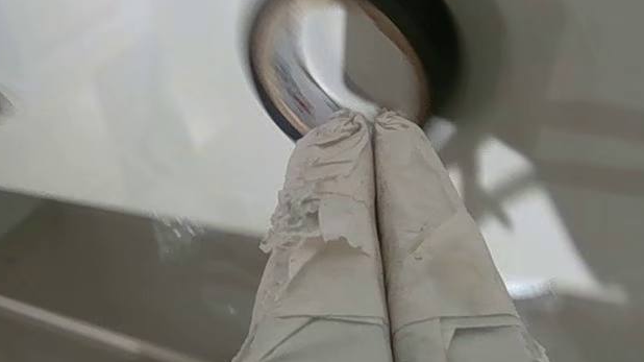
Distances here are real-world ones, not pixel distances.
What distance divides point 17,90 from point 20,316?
403mm

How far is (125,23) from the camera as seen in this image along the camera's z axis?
24.2 centimetres

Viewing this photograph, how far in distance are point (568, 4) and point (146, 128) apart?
17.2 centimetres

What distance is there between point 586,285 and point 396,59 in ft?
0.301

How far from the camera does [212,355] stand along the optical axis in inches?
21.05

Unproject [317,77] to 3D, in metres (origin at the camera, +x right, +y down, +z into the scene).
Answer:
(-0.001, -0.031, 0.203)

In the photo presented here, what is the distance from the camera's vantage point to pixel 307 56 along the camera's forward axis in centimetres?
19.9

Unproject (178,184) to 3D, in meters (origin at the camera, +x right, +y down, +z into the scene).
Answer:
(-0.060, 0.001, 0.283)

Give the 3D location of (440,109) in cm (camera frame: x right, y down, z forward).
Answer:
(3.3, -2.0, 18.9)

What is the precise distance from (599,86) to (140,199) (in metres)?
0.205

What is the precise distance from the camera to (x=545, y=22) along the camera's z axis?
0.165 meters

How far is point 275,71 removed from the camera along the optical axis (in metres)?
0.199

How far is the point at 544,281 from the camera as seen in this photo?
0.702 feet

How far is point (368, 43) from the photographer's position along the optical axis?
0.187m

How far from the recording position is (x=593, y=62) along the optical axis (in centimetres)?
16.5

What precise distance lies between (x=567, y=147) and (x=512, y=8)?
4.1cm

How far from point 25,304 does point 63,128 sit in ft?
1.324

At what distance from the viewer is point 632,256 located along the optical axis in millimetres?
192
